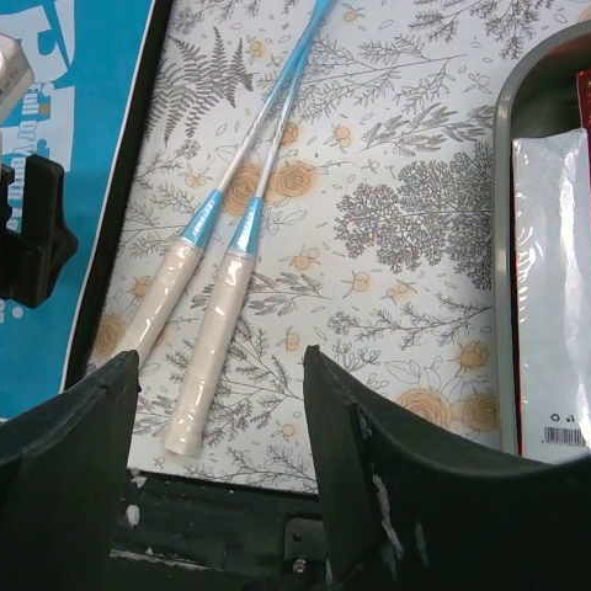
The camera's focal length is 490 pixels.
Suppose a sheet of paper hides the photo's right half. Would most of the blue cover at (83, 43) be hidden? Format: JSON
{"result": "no"}
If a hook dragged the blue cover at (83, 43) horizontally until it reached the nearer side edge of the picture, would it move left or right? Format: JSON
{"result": "left"}
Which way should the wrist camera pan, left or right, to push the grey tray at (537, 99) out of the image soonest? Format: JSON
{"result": "left"}
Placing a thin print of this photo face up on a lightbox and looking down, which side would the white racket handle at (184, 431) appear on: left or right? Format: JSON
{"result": "left"}
